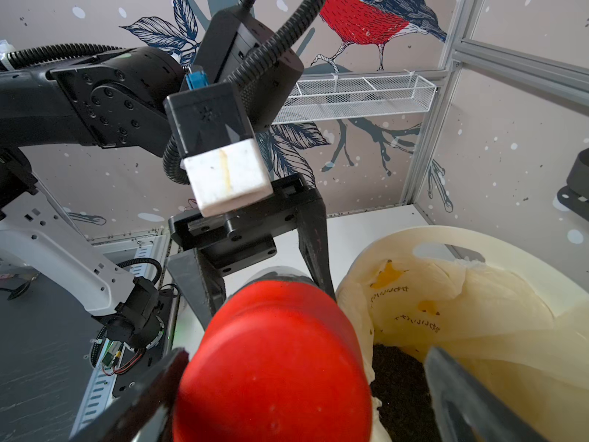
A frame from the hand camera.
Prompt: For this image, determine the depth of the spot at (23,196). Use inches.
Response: 12.6 inches.

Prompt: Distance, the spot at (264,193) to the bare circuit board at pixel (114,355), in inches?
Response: 22.9 inches.

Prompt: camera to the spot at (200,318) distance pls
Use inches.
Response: 6.1 inches.

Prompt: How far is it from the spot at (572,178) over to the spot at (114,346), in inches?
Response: 30.8 inches.

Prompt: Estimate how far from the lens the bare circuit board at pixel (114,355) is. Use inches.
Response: 19.8 inches.

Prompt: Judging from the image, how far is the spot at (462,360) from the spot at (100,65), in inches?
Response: 21.6 inches.

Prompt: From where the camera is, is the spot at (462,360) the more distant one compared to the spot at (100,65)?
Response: Yes.

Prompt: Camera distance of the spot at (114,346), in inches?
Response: 20.2 inches.

